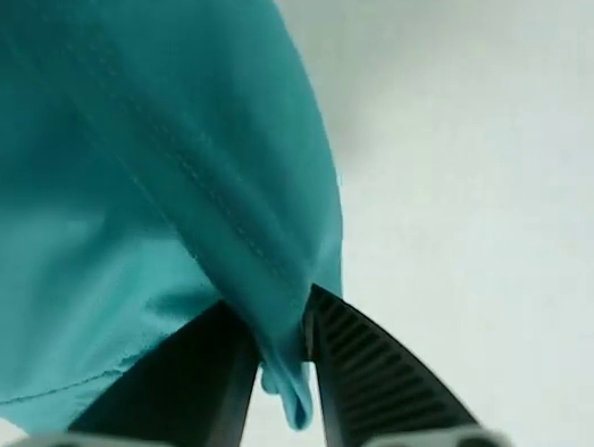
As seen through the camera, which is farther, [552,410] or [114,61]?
[552,410]

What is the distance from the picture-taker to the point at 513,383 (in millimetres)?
223

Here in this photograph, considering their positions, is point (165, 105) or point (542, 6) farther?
point (542, 6)

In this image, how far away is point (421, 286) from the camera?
196 mm

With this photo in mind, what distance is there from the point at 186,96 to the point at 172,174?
2.0cm

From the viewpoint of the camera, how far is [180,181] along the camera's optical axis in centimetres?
12.9

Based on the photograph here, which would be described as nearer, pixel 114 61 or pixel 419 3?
pixel 114 61

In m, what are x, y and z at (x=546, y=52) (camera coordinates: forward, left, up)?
(0.166, -0.082, 0.056)

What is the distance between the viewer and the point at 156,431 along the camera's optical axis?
8.3 centimetres

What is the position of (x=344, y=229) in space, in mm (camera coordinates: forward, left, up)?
(182, -17, -2)

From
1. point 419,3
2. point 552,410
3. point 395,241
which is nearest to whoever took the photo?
point 419,3

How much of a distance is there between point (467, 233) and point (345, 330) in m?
0.097

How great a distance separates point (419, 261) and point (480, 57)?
7.4cm

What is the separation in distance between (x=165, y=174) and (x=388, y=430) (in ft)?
0.266

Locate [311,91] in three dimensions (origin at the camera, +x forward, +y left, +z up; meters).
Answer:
(0.161, -0.005, 0.041)

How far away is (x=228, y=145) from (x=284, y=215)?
2.5 cm

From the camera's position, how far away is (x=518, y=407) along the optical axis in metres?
0.229

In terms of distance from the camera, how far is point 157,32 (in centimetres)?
12.8

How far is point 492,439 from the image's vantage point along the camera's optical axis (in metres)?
0.075

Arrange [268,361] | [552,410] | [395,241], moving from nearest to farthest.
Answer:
1. [268,361]
2. [395,241]
3. [552,410]

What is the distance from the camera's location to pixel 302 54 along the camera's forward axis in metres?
0.157

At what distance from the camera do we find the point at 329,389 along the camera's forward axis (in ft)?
0.311

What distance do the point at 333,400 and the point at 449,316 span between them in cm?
12.6
